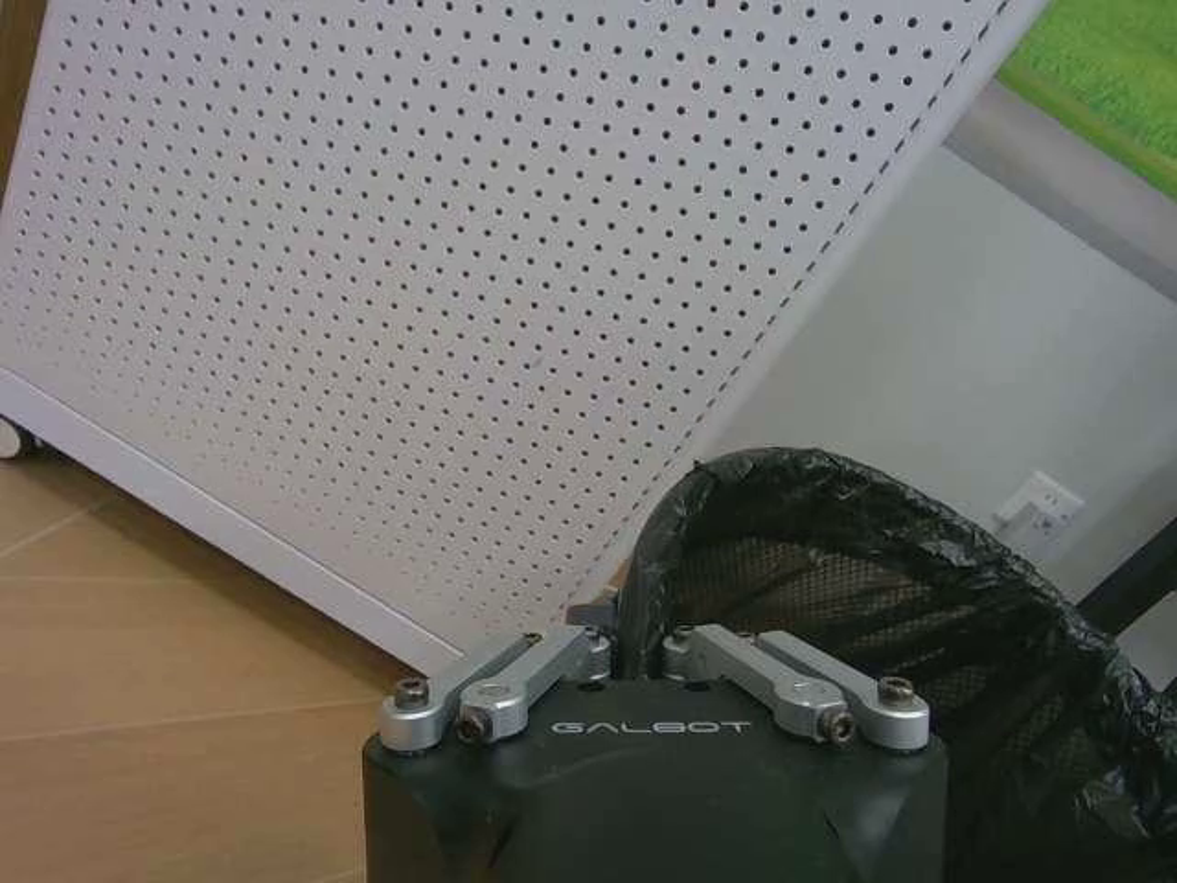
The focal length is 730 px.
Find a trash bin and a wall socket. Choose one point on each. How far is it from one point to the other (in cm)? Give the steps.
Trash bin: pixel (806, 543), depth ≈ 29.2 cm
Wall socket: pixel (1032, 519), depth ≈ 99.7 cm
Gap in the image plane ≈ 52.8 cm
Depth gap = 99.7 - 29.2 = 70.5 cm
Total distance = √(gap in the image plane² + depth gap²) = √(52.8² + 70.5²) = 88.1 cm
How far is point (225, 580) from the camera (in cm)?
66.7
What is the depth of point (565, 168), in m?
0.46
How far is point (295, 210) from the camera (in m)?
0.50
